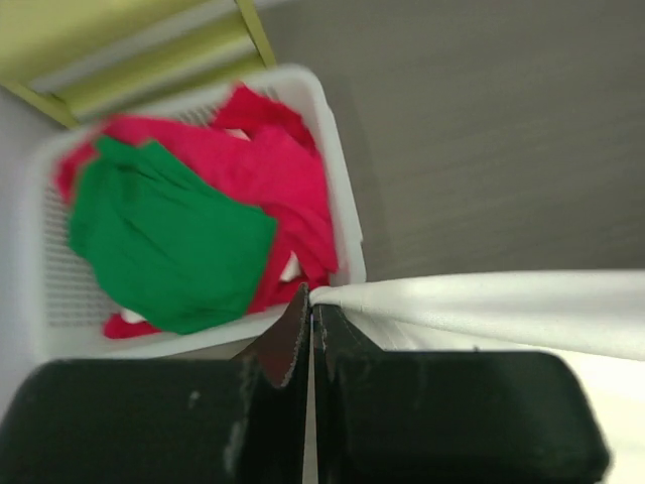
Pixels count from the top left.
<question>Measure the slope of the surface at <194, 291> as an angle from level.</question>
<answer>35 degrees</answer>
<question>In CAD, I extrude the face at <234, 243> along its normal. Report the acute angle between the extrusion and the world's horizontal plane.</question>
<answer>61 degrees</answer>
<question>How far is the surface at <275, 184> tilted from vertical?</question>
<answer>79 degrees</answer>
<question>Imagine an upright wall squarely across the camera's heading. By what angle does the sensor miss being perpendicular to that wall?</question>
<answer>16 degrees</answer>
